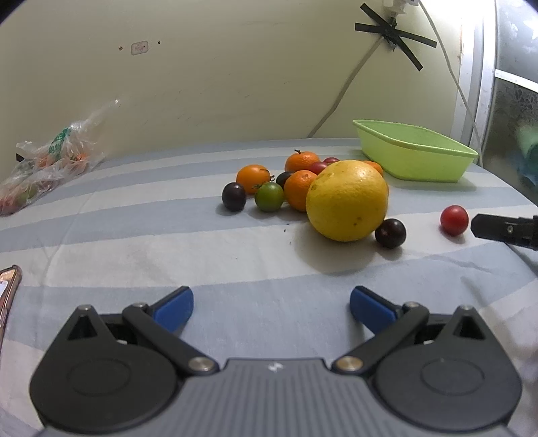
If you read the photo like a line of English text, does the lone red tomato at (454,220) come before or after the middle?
after

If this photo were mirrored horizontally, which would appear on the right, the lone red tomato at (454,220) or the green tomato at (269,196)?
the green tomato

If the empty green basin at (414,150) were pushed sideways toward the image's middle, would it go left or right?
left

